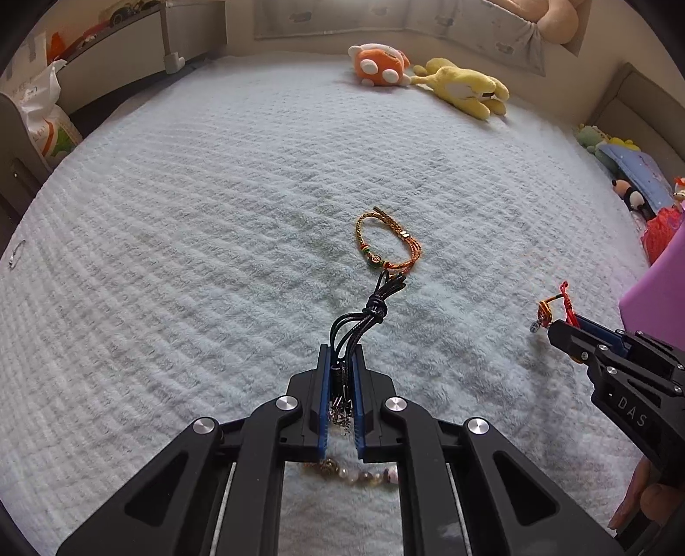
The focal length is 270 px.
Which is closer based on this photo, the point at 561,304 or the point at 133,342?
the point at 133,342

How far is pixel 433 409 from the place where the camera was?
143mm

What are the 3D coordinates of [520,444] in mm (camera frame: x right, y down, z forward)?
(124, 115, 127)

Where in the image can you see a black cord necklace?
(371, 312)

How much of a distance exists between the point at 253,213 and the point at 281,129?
6.57 inches

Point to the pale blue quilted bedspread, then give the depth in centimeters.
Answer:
(188, 255), 19.1 centimeters

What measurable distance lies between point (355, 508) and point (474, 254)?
21.8 centimetres

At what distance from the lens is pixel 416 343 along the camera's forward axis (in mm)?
168

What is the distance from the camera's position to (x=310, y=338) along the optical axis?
16.6 centimetres

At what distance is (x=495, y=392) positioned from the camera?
15.0 centimetres

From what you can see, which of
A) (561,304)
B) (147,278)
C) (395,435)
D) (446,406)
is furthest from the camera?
(561,304)

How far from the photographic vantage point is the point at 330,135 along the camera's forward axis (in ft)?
1.003

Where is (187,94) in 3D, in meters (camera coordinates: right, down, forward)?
(-0.346, -0.417, 0.418)

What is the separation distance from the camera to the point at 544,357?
0.547 feet

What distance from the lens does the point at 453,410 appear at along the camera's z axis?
0.472ft

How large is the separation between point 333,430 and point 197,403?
0.085 m

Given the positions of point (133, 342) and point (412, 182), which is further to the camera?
point (412, 182)

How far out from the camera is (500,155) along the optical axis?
350 mm

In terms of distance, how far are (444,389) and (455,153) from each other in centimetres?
31.5
